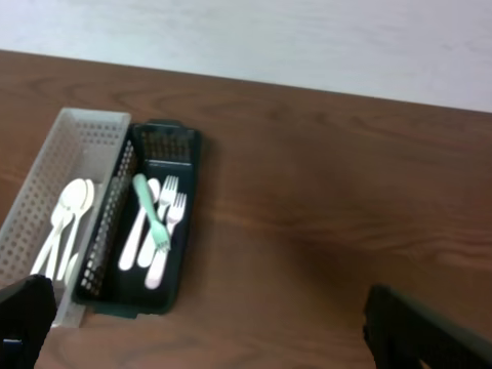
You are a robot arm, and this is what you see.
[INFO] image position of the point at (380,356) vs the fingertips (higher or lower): lower
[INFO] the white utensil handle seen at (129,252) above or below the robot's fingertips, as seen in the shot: above
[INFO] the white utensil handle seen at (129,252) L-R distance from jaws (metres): 0.123 to the left
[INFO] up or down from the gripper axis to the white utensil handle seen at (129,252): down
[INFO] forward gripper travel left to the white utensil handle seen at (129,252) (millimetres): 352
